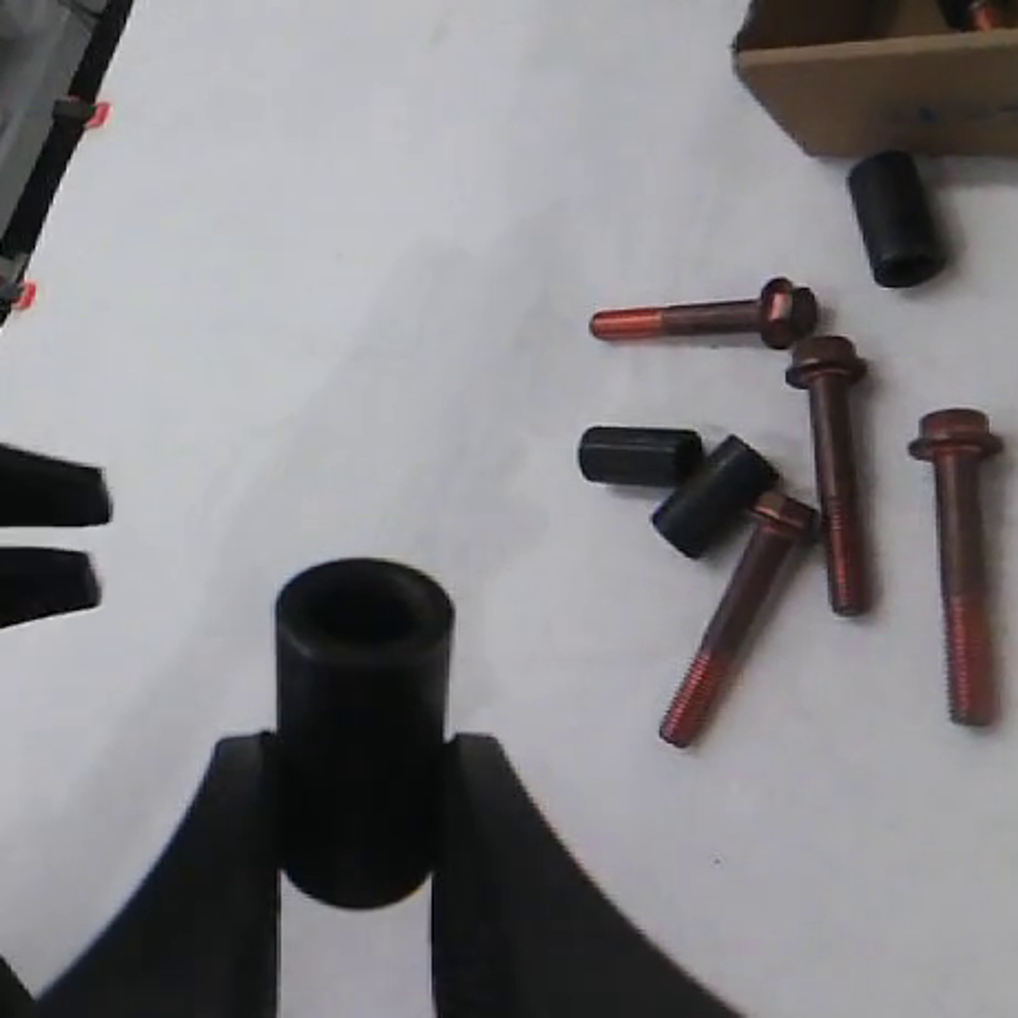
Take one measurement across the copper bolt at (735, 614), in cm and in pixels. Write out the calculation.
True span ≈ 7.3 cm
Opposite edges: (671, 744), (793, 499)
Apparent span = √((793 - 671)² + (744 - 499)²) = 274 px
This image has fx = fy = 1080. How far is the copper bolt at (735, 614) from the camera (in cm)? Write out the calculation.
Distance = focal length × true span / apparent span = 1080 × 7.3 / 274 = 28.8 cm
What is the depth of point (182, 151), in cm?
60.9
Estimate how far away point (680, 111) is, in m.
0.370
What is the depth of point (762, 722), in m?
0.285
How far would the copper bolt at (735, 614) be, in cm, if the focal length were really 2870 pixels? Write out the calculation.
Distance = focal length × true span / apparent span = 2870 × 7.3 / 274 = 76.5 cm
